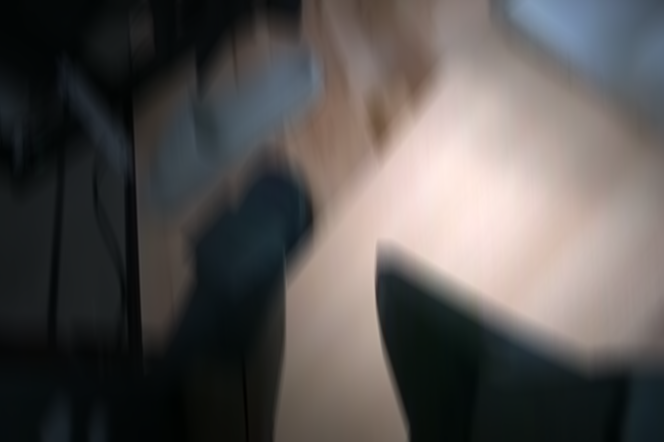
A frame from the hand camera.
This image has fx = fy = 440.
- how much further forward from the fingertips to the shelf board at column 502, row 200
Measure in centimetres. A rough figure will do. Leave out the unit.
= 17
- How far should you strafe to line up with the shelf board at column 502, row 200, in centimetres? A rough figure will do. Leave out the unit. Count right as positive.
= 12
